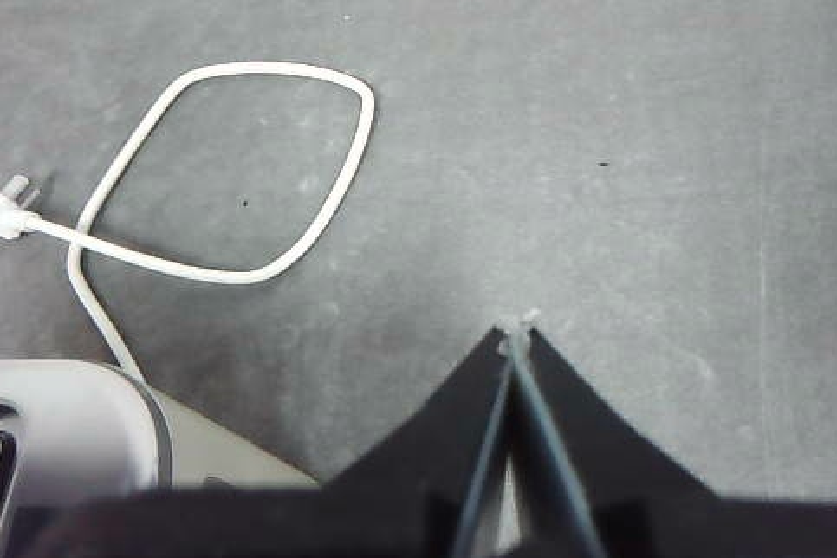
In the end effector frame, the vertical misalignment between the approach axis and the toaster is 8 cm down.
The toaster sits 23 cm from the camera.
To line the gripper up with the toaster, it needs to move 13 cm left.
